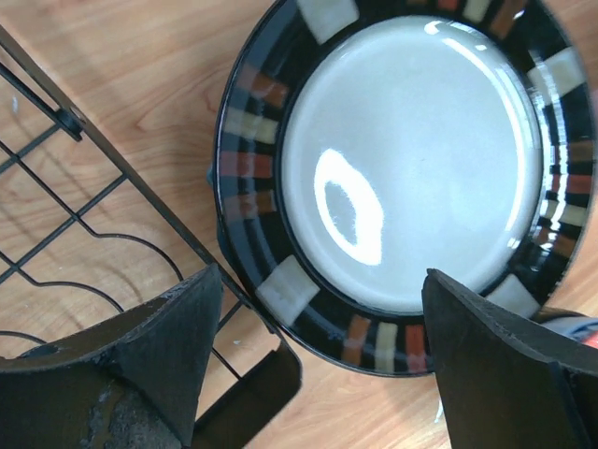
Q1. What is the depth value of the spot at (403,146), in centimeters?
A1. 21.9 centimeters

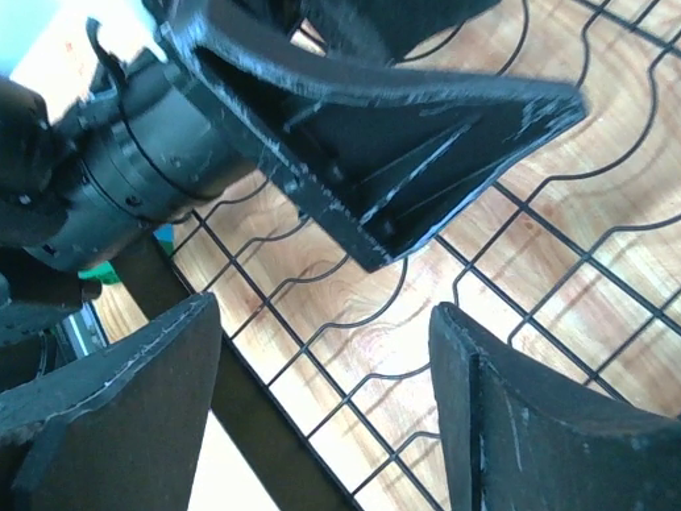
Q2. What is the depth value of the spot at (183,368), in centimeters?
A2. 11.5 centimeters

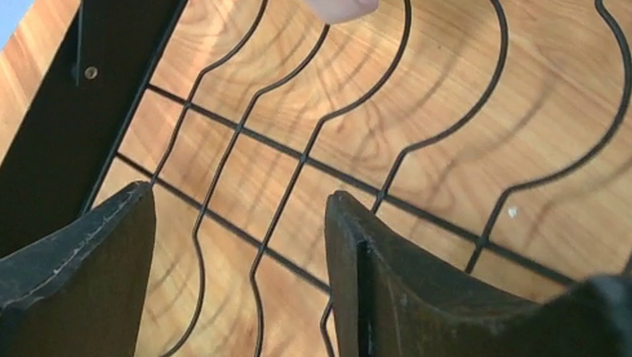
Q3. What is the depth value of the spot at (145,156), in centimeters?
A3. 28.9 centimeters

